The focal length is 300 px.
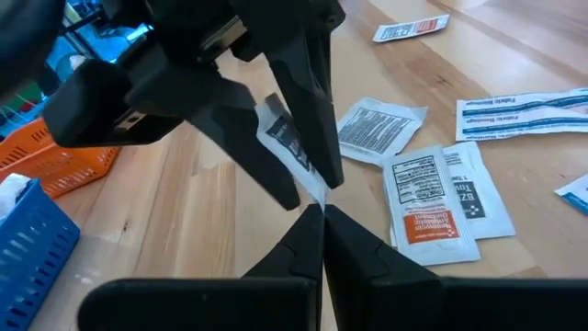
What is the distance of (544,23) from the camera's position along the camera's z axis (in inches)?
8.35

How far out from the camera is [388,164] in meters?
0.18

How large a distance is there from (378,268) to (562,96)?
176 mm

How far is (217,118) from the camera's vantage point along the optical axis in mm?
121

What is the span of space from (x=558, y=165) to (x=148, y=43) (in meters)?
0.19

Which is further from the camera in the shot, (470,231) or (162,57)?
(470,231)

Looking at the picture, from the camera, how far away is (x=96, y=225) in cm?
26.9

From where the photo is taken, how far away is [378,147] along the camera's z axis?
0.631 feet

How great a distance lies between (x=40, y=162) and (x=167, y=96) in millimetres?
274

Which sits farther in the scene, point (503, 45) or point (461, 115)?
point (503, 45)

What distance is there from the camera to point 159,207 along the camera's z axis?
248 millimetres

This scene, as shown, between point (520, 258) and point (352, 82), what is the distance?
0.18 meters

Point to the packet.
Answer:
[310,191]

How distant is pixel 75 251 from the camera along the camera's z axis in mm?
253

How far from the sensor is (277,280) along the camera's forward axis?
35 mm

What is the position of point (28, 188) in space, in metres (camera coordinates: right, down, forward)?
(-0.211, 0.016, 0.231)

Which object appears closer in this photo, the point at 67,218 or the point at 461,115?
the point at 461,115

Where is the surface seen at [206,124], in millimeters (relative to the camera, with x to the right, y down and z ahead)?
(-37, -18, 123)
